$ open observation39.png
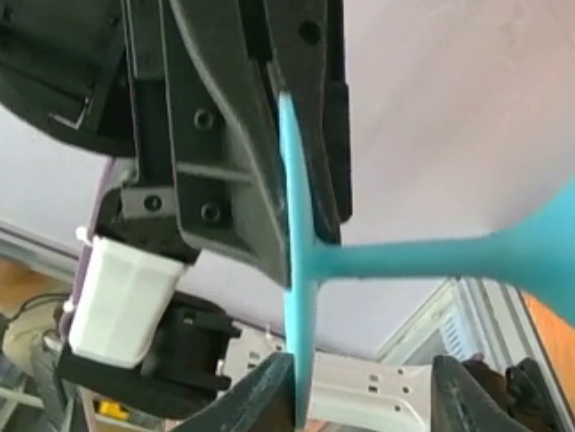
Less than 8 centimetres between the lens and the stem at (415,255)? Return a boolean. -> false
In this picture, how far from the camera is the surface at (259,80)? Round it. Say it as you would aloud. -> twenty centimetres
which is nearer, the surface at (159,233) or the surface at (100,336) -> the surface at (159,233)
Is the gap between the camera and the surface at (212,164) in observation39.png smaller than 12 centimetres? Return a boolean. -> false
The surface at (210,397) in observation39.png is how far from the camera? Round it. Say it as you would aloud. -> fifty-six centimetres
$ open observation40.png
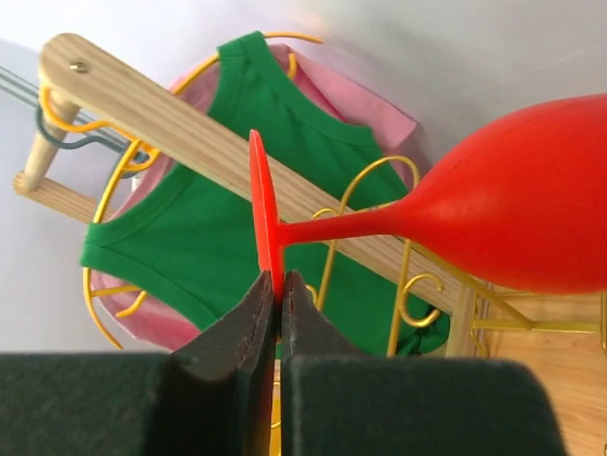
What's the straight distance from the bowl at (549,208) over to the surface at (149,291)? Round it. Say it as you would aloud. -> thirty-nine centimetres
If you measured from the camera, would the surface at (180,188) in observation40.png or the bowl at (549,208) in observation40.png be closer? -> the bowl at (549,208) in observation40.png
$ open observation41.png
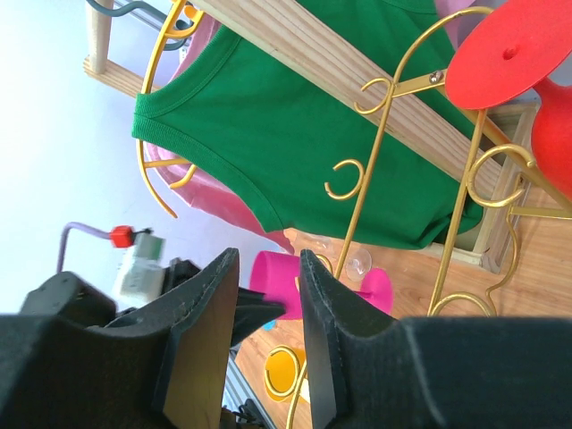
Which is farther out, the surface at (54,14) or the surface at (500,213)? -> the surface at (54,14)
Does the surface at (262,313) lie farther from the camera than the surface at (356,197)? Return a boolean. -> false
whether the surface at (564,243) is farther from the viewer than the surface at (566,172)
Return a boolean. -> true
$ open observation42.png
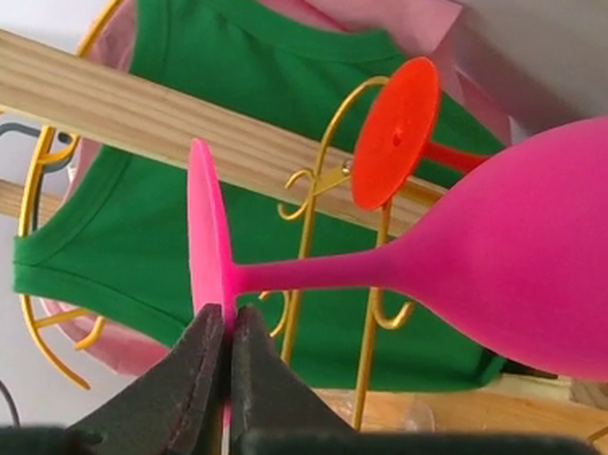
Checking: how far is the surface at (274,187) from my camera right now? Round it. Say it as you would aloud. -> forty-five centimetres
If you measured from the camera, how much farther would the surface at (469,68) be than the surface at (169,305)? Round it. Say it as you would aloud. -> thirteen centimetres
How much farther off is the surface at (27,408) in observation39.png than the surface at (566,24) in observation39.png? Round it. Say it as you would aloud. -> three hundred forty-five centimetres
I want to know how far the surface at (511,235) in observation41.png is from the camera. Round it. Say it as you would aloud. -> forty-six centimetres
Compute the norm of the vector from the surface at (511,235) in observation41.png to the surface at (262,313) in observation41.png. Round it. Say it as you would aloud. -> thirty-five centimetres
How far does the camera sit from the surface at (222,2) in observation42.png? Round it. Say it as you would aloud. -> forty-five centimetres
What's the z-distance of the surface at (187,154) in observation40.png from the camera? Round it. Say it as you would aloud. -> thirty-seven centimetres
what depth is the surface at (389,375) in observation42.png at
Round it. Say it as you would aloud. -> fifty-five centimetres
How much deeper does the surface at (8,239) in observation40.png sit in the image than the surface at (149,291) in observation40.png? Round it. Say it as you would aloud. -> thirty-six centimetres
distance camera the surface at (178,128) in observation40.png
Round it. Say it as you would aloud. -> thirty-six centimetres
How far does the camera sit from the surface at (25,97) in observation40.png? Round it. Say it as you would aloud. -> eighty-one centimetres
